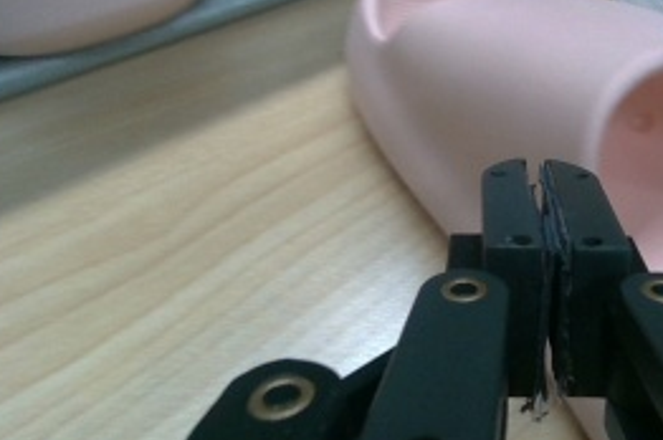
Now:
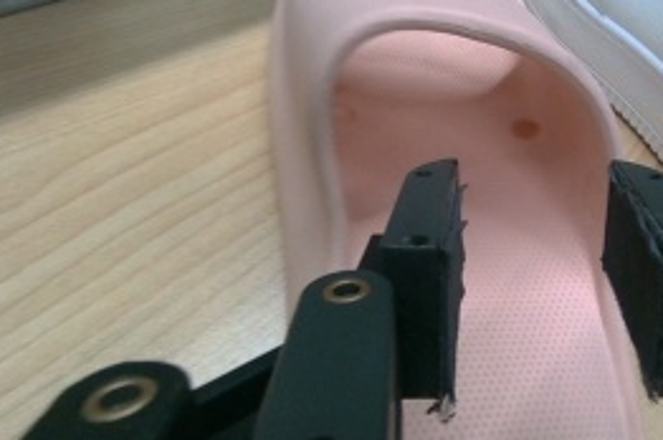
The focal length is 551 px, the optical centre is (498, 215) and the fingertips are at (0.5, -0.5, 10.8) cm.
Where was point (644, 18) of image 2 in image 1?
out of view
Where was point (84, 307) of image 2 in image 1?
[228, 335]
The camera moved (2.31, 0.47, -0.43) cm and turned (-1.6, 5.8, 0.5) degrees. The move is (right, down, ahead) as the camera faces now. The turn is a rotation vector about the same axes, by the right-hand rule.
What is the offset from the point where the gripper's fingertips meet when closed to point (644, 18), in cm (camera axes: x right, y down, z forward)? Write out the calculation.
Match in image 1: out of view, so can't triangulate
Depth ≈ 22.1 cm
Right of the camera = (x - centre x) × depth / focal length = (644 - 498) × 22.1 / 551 = 5.9 cm
Down from the camera = (y - centre y) × depth / focal length = (18 - 215) × 22.1 / 551 = -7.9 cm
Offset = (right, down, depth) - fingertips = (5.9, -7.9, 22.1) - (0.5, -0.5, 10.8) = (5.4, -7.4, 11.3) cm
Would the fingertips close on that exact spot? no
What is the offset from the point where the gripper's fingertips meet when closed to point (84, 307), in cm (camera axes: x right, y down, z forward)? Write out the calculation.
Match in image 1: (228, 335)
Lens distortion: small
Corrected for the turn = (228, 335) rotated by (1.6, -5.8, -0.5) degrees = (158, 328)
Parallax in x = 158 - 84 = 74 px
Pixels from centre = 158 - 498 = -340 px
Depth = (focal length × move right - pixels from centre × move ahead) / parallax = (551 × 2.31 - (-340) × (-0.43)) / 74 = (1272.81 - 146.2) / 74 = 1126.61 / 74 = 15.2 cm
Right of the camera ≈ -11.6 cm
Down from the camera ≈ 2.6 cm
Offset = (right, down, depth) - fingertips = (-11.6, 2.6, 15.2) - (0.5, -0.5, 10.8) = (-12.1, 3.1, 4.4) cm
Would the fingertips close on that exact spot? no
